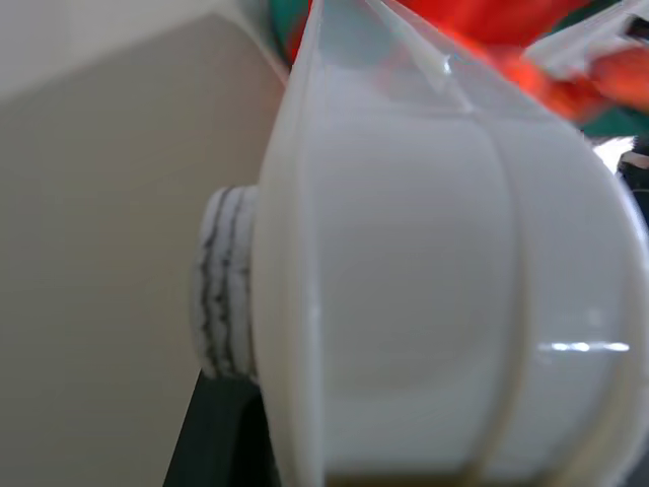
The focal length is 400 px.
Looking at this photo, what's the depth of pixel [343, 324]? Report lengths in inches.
2.7 inches or so.
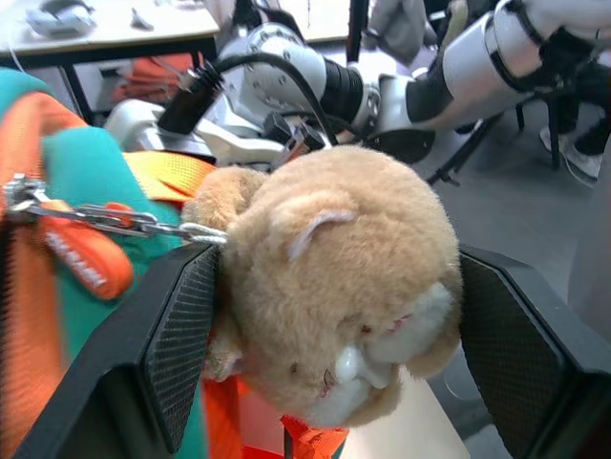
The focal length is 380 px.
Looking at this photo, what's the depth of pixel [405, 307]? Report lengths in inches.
3.3 inches or so.
